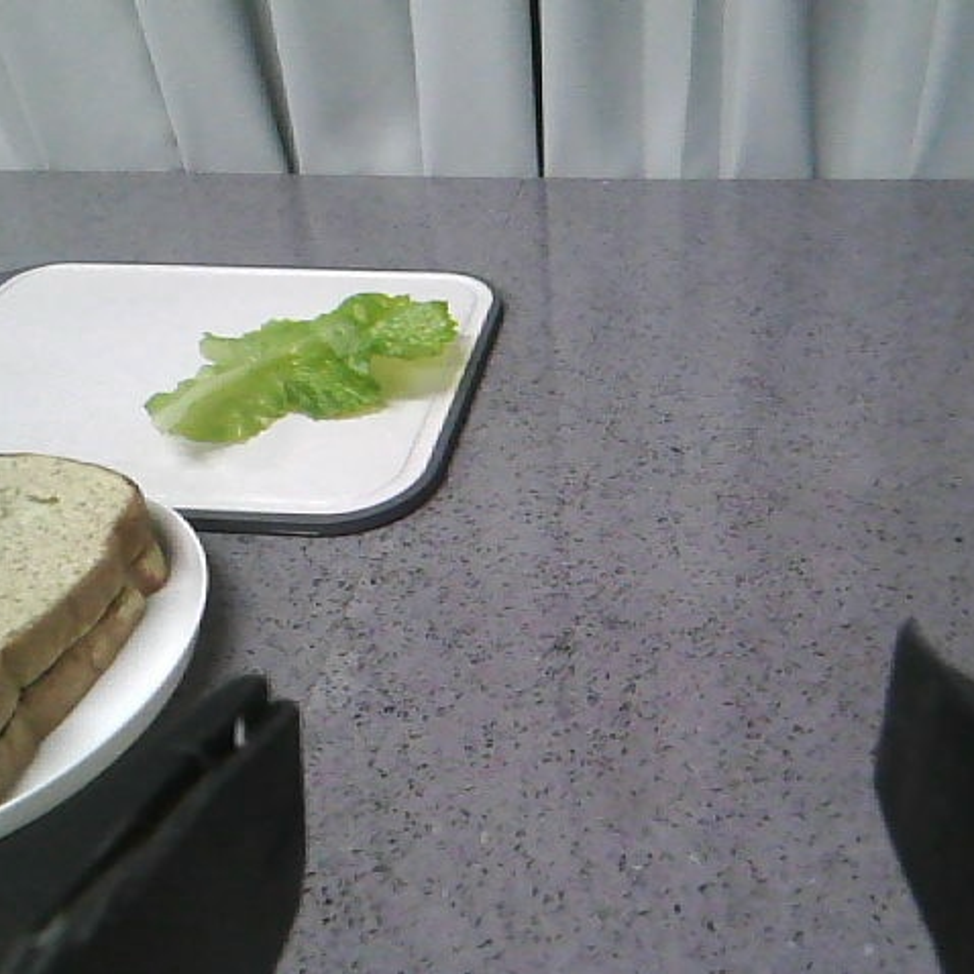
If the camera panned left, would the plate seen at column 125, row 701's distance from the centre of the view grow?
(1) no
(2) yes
(1)
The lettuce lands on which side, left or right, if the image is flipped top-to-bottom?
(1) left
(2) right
(1)
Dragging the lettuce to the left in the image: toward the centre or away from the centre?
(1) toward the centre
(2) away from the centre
(2)
